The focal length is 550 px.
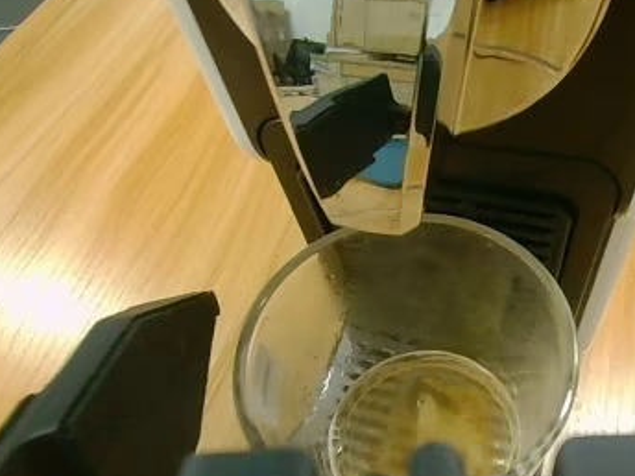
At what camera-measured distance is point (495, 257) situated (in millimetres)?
127

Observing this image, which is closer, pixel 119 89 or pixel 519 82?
pixel 519 82

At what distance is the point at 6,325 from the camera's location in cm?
29.0

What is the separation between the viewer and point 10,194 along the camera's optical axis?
0.350 meters

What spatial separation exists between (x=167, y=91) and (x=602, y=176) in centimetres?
31.6

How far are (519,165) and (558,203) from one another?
0.046 ft

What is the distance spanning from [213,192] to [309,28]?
9.60 inches

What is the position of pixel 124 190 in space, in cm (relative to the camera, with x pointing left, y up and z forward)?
(10.2, 2.3, 33.2)

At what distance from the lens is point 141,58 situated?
16.04 inches

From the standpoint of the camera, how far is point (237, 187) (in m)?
0.316

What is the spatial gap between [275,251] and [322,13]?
20.9 centimetres

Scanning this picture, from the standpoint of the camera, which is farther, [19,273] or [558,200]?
[19,273]

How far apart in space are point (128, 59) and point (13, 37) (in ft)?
0.331

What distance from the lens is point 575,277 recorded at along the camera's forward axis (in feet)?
0.450

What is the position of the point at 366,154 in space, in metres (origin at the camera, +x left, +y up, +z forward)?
(-0.008, 0.013, 0.088)

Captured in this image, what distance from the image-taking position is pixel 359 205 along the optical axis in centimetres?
9.7

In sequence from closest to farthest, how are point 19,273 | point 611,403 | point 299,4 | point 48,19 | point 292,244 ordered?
1. point 299,4
2. point 611,403
3. point 292,244
4. point 19,273
5. point 48,19

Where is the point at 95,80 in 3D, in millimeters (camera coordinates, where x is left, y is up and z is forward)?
(136, 96, 402)

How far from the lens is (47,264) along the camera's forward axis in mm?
309

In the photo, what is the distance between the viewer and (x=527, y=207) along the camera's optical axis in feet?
0.412

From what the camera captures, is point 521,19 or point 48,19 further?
point 48,19

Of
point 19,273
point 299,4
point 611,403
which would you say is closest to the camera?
point 299,4
